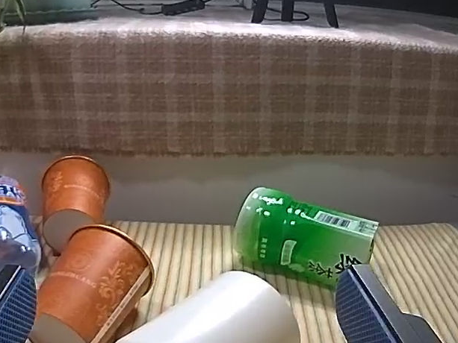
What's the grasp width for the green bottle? Roughly 6.0 cm
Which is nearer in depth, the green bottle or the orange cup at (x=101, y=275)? The orange cup
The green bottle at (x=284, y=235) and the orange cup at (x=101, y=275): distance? Roughly 15.4 cm
